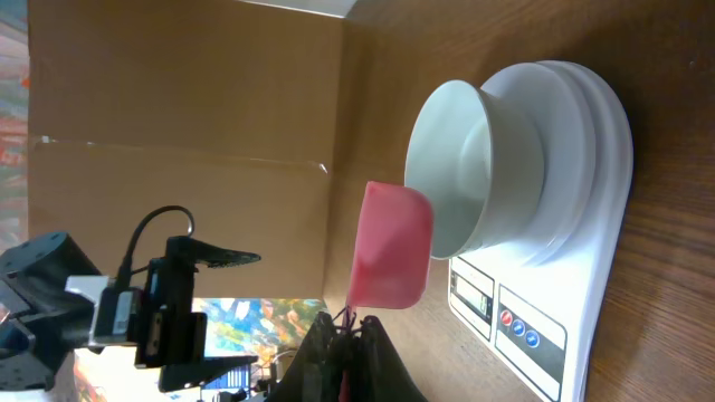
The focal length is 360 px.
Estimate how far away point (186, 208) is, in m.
0.981
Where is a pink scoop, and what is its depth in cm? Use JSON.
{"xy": [393, 241], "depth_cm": 10.4}
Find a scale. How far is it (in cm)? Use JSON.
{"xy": [527, 284], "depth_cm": 24.7}
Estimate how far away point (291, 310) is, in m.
2.724
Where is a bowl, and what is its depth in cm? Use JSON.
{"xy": [475, 154], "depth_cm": 28.2}
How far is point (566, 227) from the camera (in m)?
0.206
